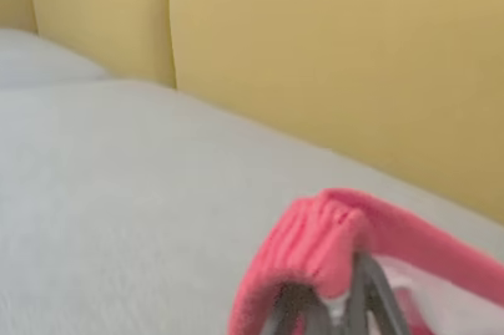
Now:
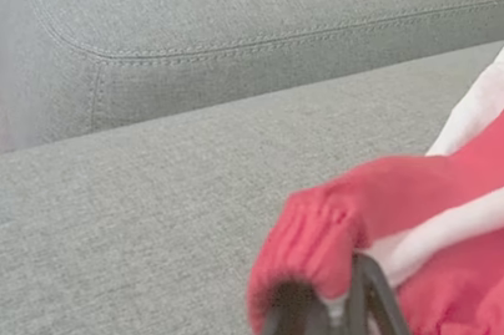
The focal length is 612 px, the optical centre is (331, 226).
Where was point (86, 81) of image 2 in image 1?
out of view
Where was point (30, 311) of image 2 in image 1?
out of view
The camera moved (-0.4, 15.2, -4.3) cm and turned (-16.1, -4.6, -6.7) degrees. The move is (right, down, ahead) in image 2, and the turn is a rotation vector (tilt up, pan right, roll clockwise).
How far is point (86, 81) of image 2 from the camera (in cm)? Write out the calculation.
Match in image 1: out of view, so can't triangulate
Depth by eye ≈ 41.3 cm
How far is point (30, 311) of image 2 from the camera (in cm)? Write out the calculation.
Match in image 1: out of view, so can't triangulate
Depth by eye ≈ 17.3 cm
